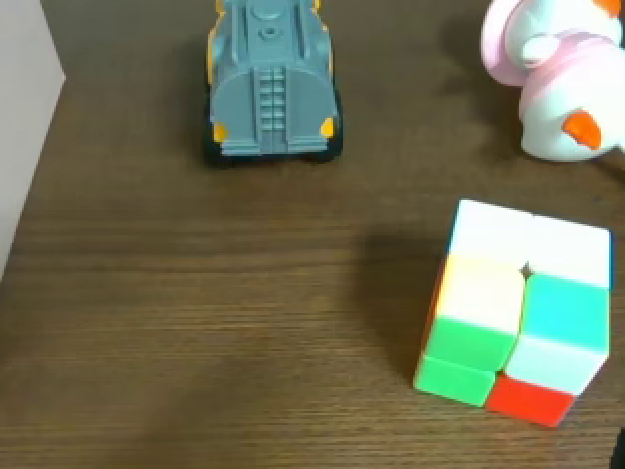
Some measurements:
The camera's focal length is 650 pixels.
Side to side, the width of the colour cube is about 5.0cm.
The depth at the grey toy is 26.8cm.
The colour cube is at a depth of 19.4cm.
